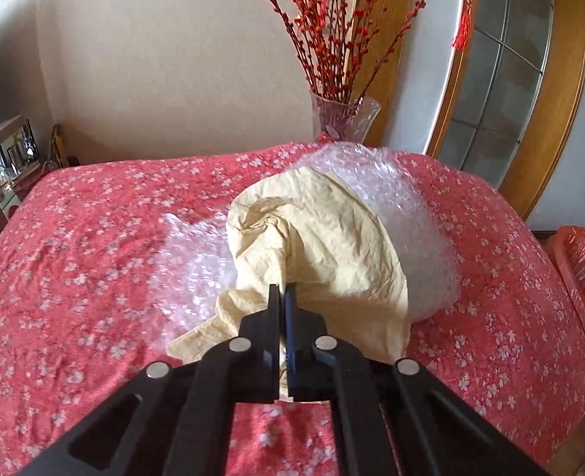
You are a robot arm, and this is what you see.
- The surface at (85, 300) or the surface at (446, 195): which one is nearer the camera?
a) the surface at (85, 300) b) the surface at (446, 195)
- a
- How far does the camera sit from the surface at (173, 253)?
a) 18.5 cm b) 4.8 cm c) 36.4 cm d) 9.4 cm
- a
- I'm wondering how far the surface at (484, 360) is from the surface at (376, 311).
a) 12.0 cm b) 26.0 cm
- a
- Quick one: depth of the surface at (97, 39)?
a) 22.1 cm b) 45.1 cm
- b
- Is it the case that the surface at (484, 360) is closer to the camera than the surface at (376, 311)?
a) Yes b) No
- b
- Are the camera and the surface at (399, 283) separated by more than 20 cm?
a) Yes b) No
- b
